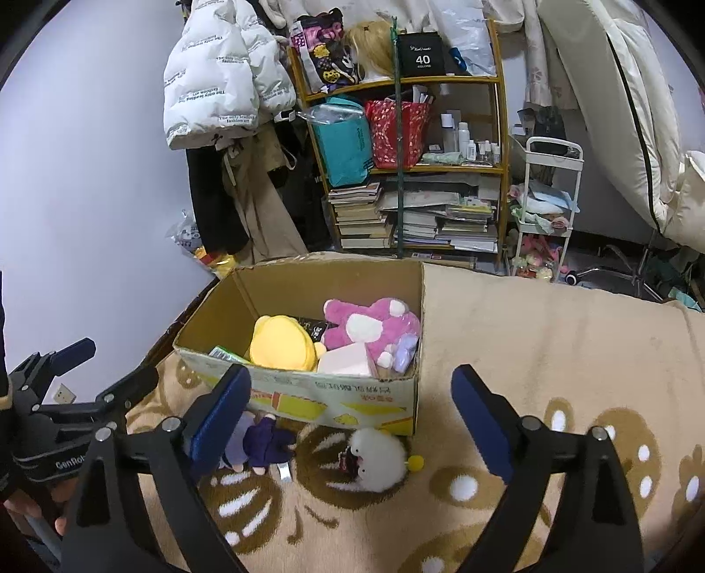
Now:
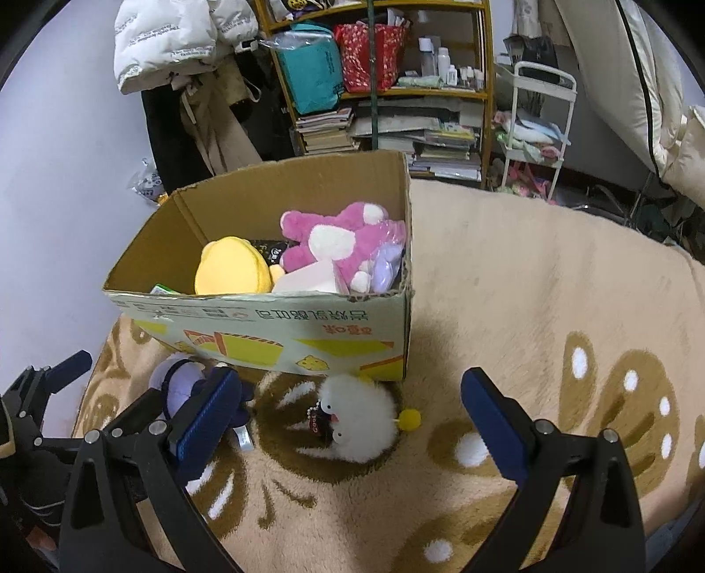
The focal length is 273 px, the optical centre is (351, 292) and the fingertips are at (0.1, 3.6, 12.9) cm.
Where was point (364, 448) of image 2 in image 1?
[380, 481]
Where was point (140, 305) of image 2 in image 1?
[212, 364]
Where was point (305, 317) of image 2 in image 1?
[349, 389]
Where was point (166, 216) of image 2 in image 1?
[224, 290]
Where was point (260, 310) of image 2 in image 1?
[318, 383]
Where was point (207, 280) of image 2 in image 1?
[262, 350]
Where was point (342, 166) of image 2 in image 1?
[375, 268]
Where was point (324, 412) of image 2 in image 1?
[353, 454]
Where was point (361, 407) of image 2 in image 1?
[381, 451]
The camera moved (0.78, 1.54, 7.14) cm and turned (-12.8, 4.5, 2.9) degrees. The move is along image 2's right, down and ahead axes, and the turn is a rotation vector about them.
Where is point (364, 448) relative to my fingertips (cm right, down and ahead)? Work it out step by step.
Same point in image 1: (380, 481)
Lens distortion: too large to triangulate
Depth by eye: about 15.5 cm
Right of the camera: about 0.8 cm
Down from the camera: about 10.0 cm
From the fingertips = (right, down, depth) - fingertips = (0.8, 10.0, 15.5) - (0.1, 3.6, 12.9) = (0.7, 6.4, 2.6) cm
Between the fingers? no
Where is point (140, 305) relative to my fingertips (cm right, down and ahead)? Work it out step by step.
Same point in image 1: (212, 364)
Lens distortion: too large to triangulate
Depth by eye: about 15.3 cm
Right of the camera: about -15.2 cm
Down from the camera: about 0.9 cm
From the fingertips = (right, down, depth) - fingertips = (-15.2, 0.9, 15.3) - (0.1, 3.6, 12.9) = (-15.3, -2.7, 2.4) cm
Between the fingers? no
